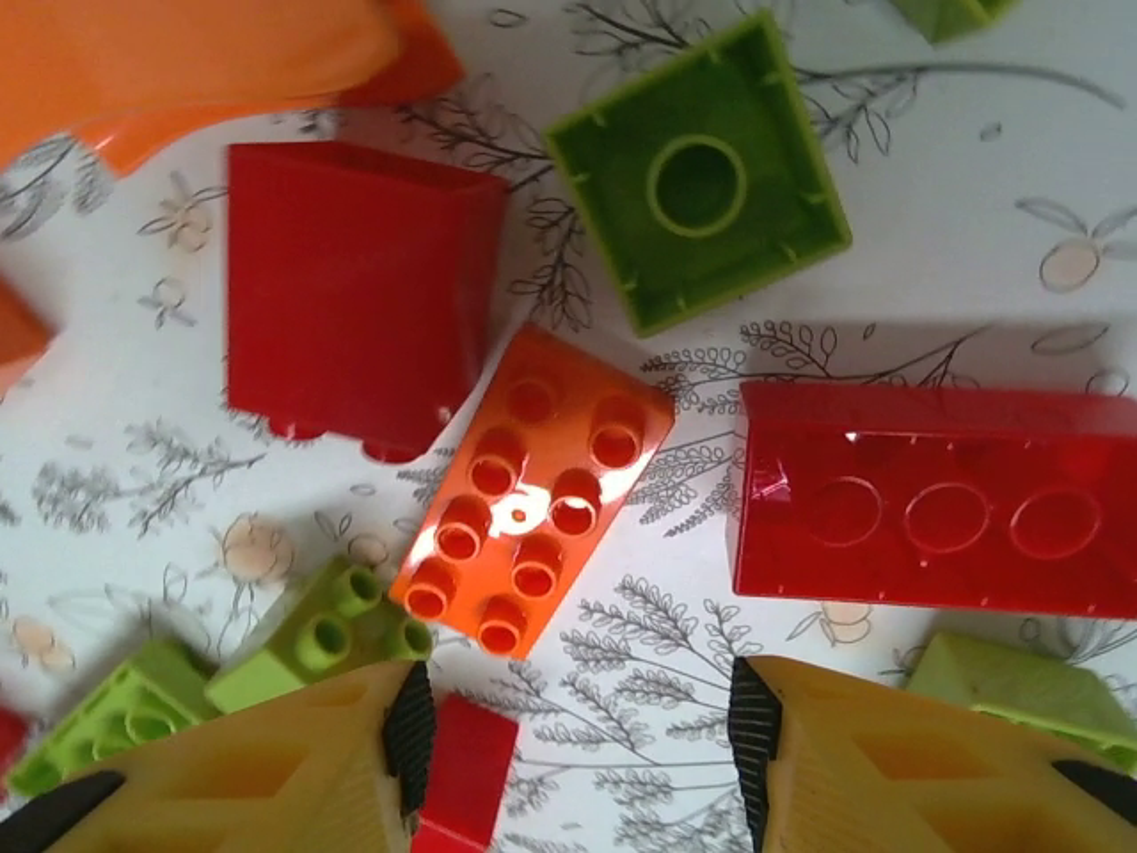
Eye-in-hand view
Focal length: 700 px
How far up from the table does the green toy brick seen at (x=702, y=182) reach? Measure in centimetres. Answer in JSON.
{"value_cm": 2.3}
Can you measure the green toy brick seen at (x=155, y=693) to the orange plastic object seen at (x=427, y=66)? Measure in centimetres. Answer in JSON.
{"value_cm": 14.9}
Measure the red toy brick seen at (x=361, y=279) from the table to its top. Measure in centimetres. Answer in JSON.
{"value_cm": 3.2}
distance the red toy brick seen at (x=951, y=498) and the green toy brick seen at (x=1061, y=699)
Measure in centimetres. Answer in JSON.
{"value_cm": 5.2}
